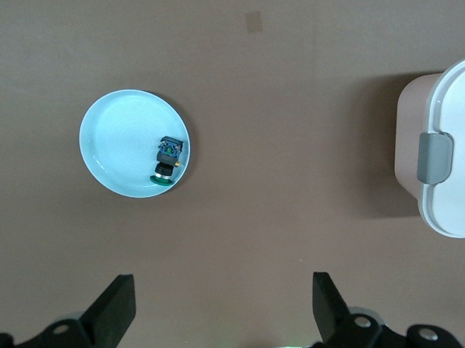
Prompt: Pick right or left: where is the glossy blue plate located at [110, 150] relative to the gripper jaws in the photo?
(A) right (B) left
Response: B

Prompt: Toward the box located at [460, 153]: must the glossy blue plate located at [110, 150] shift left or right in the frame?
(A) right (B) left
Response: A

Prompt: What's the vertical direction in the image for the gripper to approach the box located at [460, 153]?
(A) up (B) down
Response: A

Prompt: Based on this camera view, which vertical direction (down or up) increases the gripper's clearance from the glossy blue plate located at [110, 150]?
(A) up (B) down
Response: B

